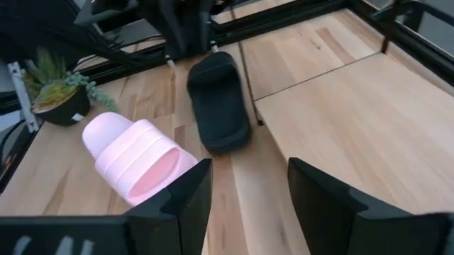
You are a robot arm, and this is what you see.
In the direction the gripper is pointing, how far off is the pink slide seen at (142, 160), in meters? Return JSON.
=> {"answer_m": 0.165}
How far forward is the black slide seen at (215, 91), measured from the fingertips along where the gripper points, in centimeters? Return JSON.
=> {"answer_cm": 29.1}
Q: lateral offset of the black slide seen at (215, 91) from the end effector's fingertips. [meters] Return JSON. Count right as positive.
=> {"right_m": -0.039}
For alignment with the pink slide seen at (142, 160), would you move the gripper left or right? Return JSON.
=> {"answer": "left"}
